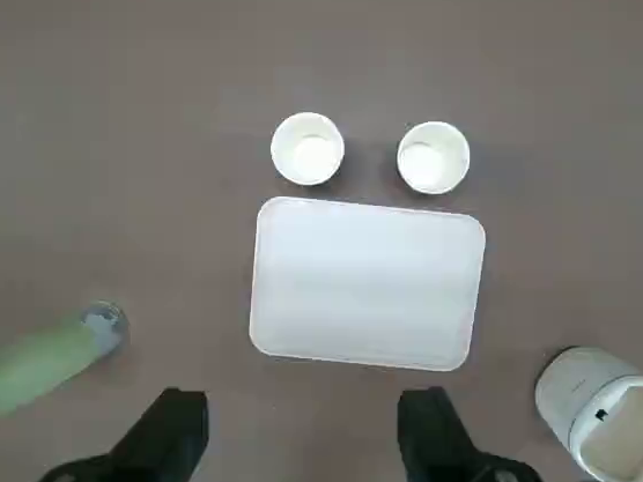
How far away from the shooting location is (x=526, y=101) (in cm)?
57.3

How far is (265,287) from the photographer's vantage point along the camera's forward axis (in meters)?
0.61

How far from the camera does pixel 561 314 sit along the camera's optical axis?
1.972ft

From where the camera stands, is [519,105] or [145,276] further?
[145,276]

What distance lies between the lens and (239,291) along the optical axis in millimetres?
621

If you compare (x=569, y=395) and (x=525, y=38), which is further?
(x=525, y=38)

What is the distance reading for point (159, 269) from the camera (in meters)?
0.62

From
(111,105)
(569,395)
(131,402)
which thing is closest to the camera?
(569,395)

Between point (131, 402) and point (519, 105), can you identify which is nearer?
point (519, 105)

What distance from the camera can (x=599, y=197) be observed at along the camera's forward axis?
1.907ft

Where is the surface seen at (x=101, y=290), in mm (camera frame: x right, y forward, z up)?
(-309, 632, -70)

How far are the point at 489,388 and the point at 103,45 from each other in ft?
2.29

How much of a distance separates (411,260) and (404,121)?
18.3 centimetres

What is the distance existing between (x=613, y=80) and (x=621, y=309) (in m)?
0.30

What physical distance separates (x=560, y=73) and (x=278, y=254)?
43.5cm

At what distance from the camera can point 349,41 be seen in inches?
22.70

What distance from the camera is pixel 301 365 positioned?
628 mm

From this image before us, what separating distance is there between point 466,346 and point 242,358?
0.31 metres

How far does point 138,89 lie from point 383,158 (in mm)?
334

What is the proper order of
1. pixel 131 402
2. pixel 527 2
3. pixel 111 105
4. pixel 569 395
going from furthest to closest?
1. pixel 131 402
2. pixel 111 105
3. pixel 527 2
4. pixel 569 395

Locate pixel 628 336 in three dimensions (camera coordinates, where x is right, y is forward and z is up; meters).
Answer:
(0.427, 0.600, -0.133)

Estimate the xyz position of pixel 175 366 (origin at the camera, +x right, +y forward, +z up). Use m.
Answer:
(-0.209, 0.639, -0.181)

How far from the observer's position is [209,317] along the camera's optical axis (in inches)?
24.71
